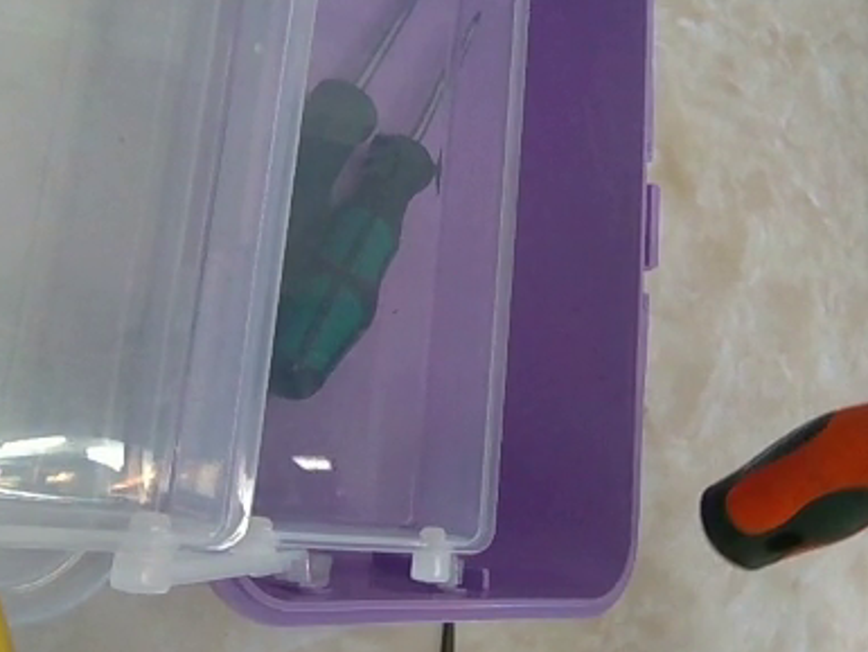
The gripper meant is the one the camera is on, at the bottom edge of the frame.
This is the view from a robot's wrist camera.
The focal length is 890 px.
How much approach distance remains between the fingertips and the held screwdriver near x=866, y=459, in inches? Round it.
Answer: roughly 5 in
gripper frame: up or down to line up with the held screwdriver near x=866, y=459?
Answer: down
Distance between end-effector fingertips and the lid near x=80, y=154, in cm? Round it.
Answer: roughly 21 cm
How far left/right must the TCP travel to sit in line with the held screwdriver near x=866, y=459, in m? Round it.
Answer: right: 0.11 m
